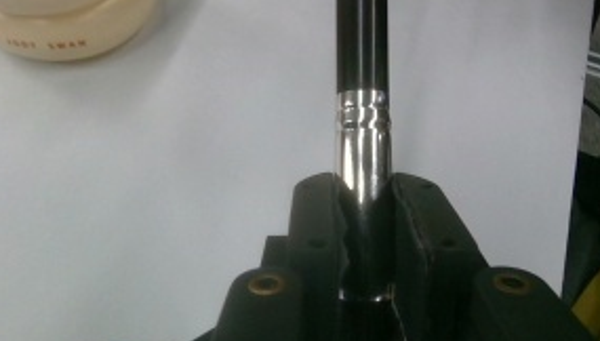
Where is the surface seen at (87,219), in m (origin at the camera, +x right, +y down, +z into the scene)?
(-0.100, 0.023, 0.218)

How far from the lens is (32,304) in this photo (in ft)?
0.65

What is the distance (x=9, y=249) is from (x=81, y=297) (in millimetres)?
41

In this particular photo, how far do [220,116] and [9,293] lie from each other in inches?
4.98

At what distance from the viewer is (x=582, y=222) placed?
0.32m

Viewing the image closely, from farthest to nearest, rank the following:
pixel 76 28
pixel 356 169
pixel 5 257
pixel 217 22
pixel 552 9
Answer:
pixel 552 9
pixel 217 22
pixel 76 28
pixel 5 257
pixel 356 169

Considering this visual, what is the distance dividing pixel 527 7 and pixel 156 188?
26.5 centimetres

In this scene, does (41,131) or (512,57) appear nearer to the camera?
(41,131)

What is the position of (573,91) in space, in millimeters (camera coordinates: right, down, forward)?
(168, -48, 272)

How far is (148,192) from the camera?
0.23 meters

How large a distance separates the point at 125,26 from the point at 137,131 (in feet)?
0.20

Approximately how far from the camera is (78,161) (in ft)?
0.76

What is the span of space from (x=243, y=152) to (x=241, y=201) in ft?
0.09

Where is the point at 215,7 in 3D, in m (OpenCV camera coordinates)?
(-0.051, -0.100, 0.286)

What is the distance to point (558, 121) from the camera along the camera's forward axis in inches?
10.28

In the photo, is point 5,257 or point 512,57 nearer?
point 5,257

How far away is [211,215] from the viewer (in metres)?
0.22

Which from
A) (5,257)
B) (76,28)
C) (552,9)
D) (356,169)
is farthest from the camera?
(552,9)

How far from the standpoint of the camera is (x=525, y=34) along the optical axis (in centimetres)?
29.2

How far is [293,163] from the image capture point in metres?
0.24

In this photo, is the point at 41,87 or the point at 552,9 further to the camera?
the point at 552,9

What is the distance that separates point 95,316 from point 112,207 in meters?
0.05

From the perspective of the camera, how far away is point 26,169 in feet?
0.75
